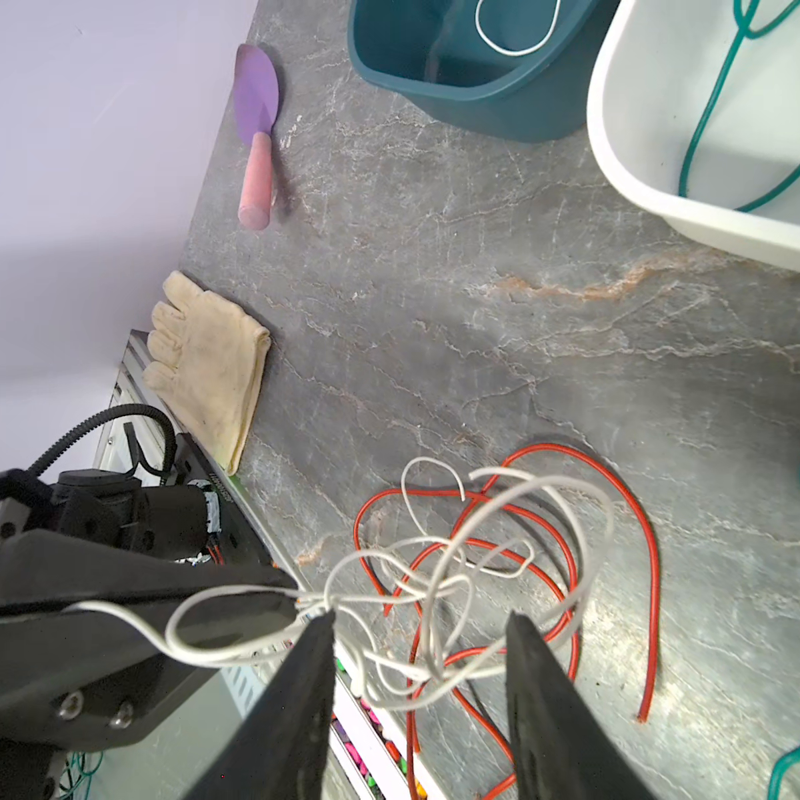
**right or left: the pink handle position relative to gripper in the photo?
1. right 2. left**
2

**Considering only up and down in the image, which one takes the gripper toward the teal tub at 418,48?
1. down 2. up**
2

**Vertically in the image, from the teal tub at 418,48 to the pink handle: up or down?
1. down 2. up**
1

